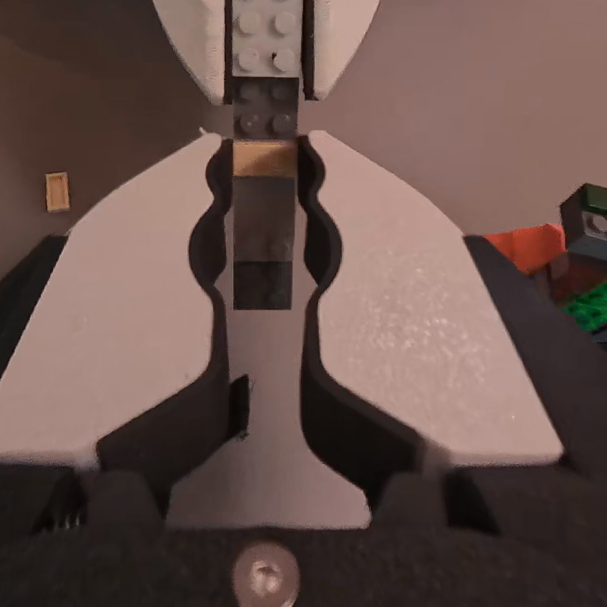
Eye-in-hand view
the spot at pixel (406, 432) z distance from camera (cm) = 7.1
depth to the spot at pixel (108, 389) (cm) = 7.2
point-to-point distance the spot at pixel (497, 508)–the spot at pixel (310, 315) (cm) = 3.2
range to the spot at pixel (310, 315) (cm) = 8.4
